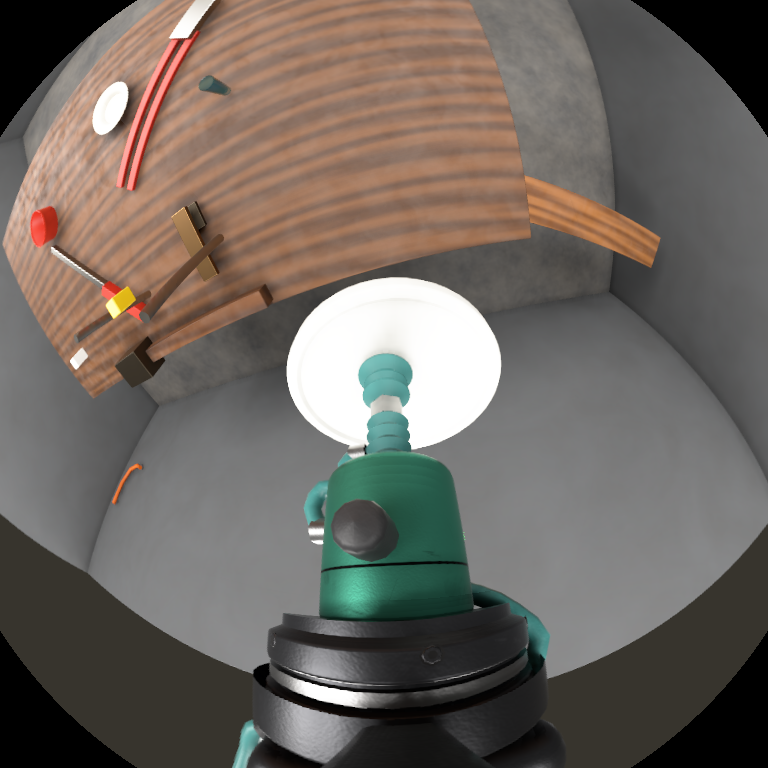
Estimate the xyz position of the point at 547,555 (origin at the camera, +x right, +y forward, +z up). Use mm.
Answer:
(418, 521, -439)

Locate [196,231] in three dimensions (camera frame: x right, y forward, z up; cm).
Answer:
(-30.8, 32.9, 25.1)

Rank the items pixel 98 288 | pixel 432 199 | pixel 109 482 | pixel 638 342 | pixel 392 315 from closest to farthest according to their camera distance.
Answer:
pixel 392 315 → pixel 432 199 → pixel 98 288 → pixel 638 342 → pixel 109 482

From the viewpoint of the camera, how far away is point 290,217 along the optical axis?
0.360m

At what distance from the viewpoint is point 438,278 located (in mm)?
1231

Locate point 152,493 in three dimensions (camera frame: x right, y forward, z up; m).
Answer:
(-1.283, 1.057, -0.607)

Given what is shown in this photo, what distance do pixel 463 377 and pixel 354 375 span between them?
0.052 metres

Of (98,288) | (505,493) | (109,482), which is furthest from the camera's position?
(109,482)

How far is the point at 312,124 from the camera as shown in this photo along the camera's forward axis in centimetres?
26.1

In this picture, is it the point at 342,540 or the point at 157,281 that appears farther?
the point at 157,281

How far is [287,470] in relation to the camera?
97.3cm

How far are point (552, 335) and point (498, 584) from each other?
1.050 metres

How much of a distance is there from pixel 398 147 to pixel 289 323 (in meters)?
1.198

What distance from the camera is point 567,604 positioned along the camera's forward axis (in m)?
0.405

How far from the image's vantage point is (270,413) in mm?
1256

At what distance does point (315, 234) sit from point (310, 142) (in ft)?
0.502

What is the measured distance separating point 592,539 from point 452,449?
525 millimetres

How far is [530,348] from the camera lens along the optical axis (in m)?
1.078

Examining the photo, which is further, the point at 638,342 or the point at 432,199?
the point at 638,342

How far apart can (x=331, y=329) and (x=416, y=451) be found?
2.713 feet

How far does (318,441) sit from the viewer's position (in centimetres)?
104.1

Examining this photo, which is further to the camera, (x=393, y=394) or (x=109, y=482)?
(x=109, y=482)

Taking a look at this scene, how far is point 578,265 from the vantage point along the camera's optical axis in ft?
3.715
